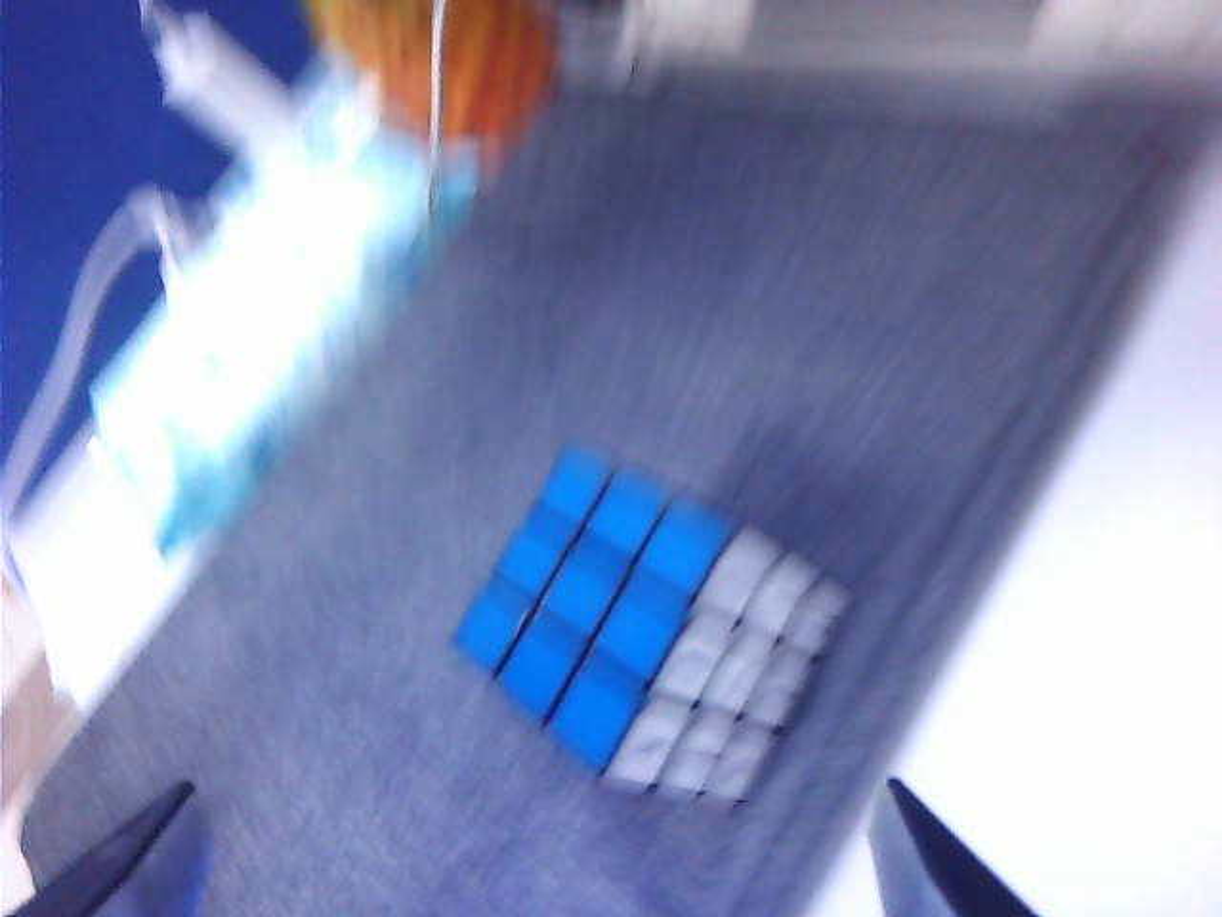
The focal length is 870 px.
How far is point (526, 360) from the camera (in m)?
0.329
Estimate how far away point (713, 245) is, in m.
0.302
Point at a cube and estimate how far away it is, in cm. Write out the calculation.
Position in the image: (596, 711)
Opposite edges: (573, 751), (621, 668)
Span in pixels = sqrt((621 - 573)**2 + (751 - 668)**2) = 96 px
Real span ~ 1.9 cm
Depth = focal length * real span / span in pixels = 870 * 1.9 / 96 = 17.2 cm
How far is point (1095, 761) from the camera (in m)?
0.192
